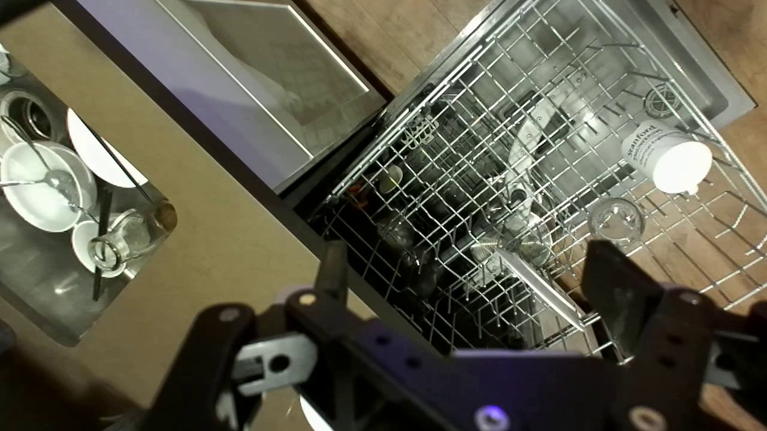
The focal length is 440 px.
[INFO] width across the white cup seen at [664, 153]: 0.080m.
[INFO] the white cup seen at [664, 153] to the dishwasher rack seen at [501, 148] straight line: 0.264m.
